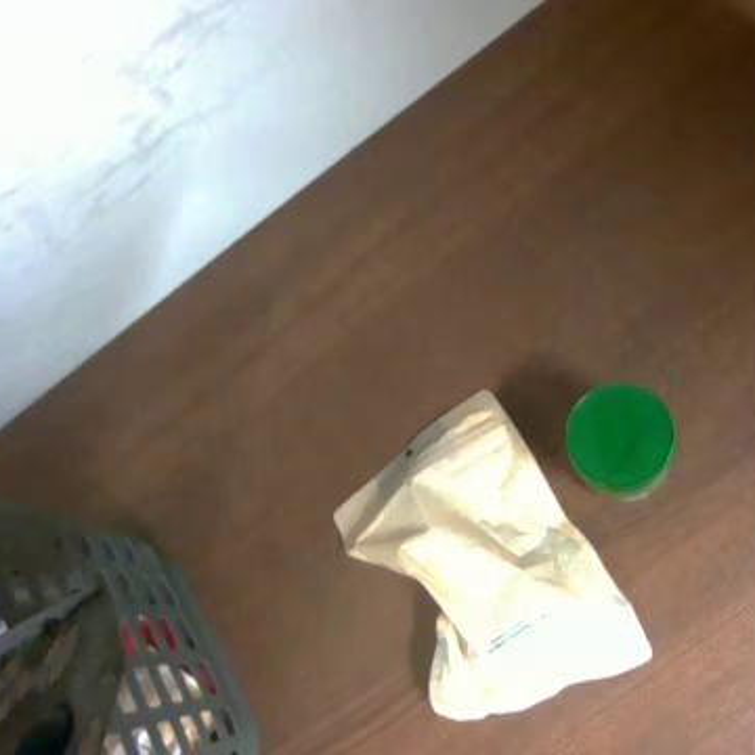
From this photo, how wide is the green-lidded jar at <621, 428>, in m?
0.064
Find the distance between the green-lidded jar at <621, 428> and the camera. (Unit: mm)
416
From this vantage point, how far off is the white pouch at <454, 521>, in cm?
47.0
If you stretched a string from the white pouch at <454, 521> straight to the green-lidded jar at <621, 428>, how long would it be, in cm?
13.6
